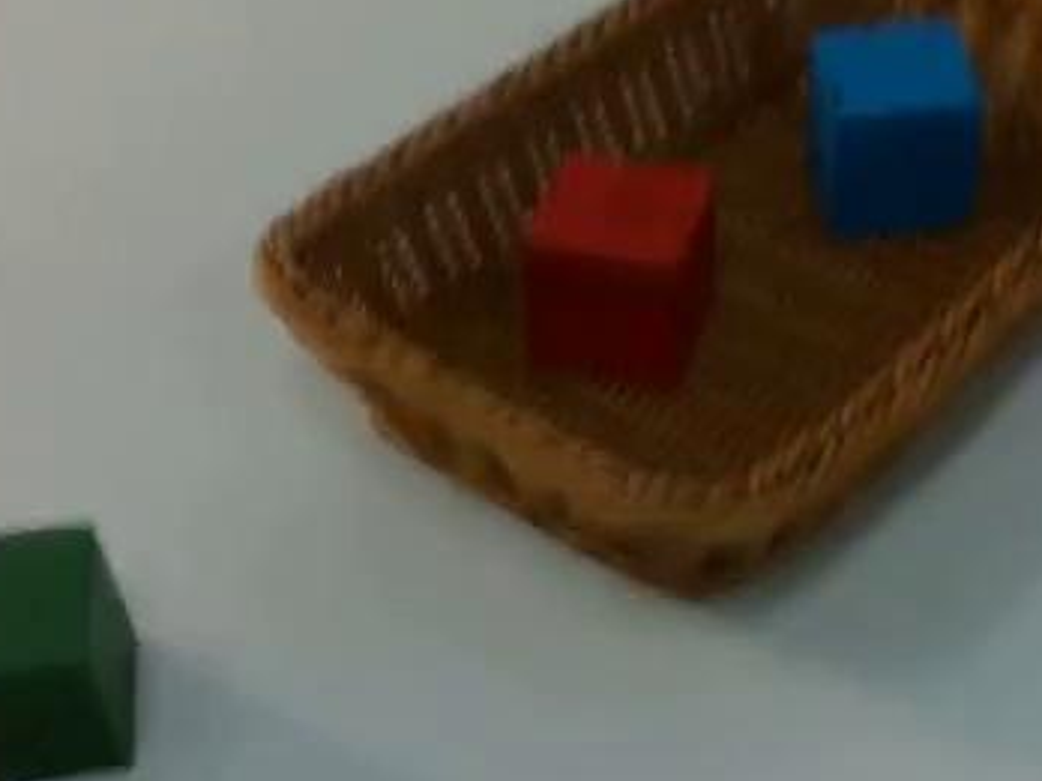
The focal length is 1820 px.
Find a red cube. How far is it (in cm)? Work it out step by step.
Position in the image: (621, 261)
Endpoints: (609, 380), (624, 162)
Span in pixels = √((624 − 609)² + (380 − 162)²) = 219 px
True span ≈ 6.7 cm
Depth = focal length × true span / span in pixels = 1820 × 6.7 / 219 = 55.7 cm
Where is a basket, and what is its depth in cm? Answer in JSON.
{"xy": [423, 384], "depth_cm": 49.7}
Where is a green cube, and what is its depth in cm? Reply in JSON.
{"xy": [16, 653], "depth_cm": 45.7}
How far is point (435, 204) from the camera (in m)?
0.582
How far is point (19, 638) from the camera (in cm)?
46.0
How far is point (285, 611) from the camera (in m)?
0.527
